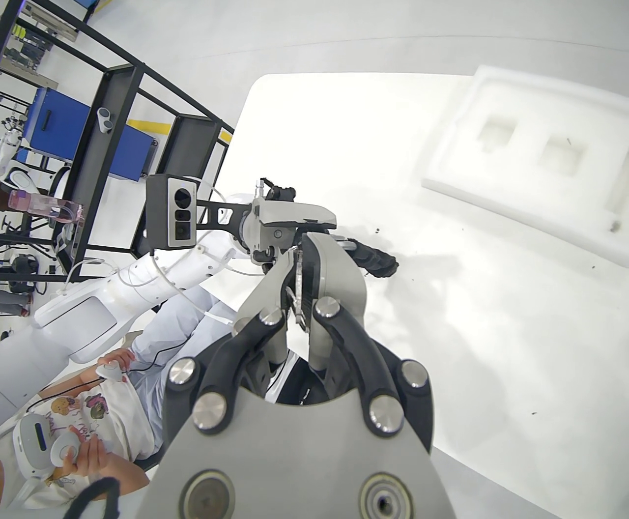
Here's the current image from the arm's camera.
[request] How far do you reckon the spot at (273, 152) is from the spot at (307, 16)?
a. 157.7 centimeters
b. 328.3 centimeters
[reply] a. 157.7 centimeters
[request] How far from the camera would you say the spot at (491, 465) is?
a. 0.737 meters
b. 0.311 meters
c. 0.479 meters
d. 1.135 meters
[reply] b. 0.311 meters
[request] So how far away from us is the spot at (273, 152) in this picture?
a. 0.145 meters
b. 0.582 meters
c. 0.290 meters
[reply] b. 0.582 meters
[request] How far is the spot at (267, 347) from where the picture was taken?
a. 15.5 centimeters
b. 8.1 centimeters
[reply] b. 8.1 centimeters
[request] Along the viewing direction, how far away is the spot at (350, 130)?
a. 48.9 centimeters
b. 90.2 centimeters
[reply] a. 48.9 centimeters
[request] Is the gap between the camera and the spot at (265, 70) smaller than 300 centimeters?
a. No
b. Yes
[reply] b. Yes
